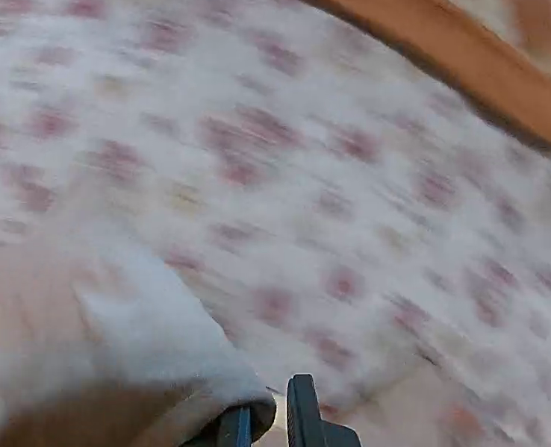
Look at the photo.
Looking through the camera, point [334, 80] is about 14.0in away.
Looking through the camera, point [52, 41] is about 12.6in away.
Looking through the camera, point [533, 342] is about 15.7in away.
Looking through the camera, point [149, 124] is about 13.0in away.
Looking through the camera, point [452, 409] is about 13.8in away.
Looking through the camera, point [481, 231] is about 15.3in away.
